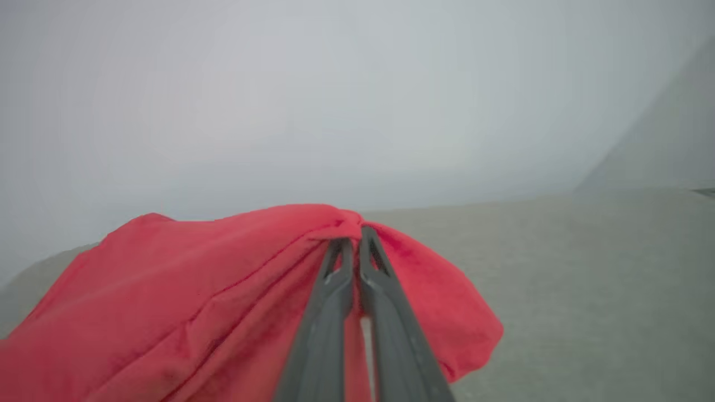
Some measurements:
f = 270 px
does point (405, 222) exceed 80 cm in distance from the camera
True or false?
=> False
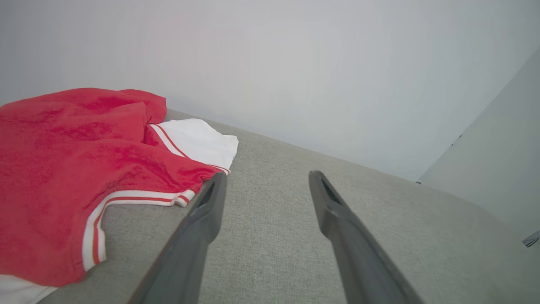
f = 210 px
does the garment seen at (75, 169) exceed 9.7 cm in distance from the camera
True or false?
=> True
